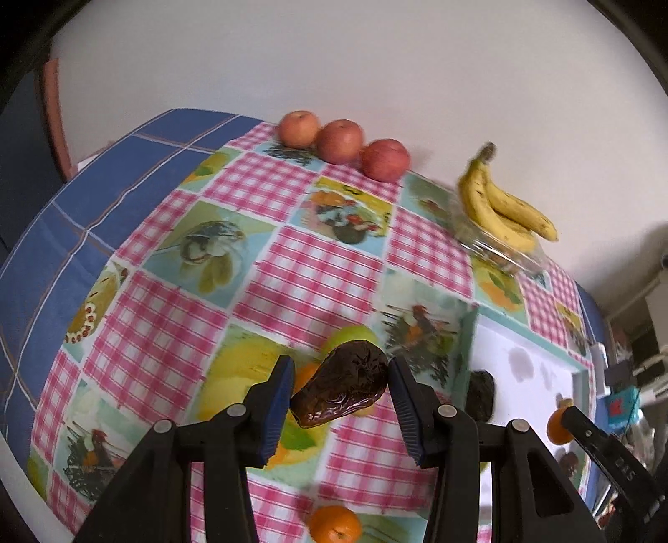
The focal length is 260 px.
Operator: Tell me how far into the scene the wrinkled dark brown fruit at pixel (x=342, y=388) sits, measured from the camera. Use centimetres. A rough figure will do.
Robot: 11 cm
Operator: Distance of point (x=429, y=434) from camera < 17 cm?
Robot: Yep
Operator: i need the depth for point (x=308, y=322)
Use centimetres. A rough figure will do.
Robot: 23 cm
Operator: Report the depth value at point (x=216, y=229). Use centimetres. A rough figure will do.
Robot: 26 cm
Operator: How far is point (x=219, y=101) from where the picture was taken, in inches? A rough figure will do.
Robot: 15 in
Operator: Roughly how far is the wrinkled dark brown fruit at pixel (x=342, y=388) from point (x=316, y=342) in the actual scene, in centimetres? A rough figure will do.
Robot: 12 cm
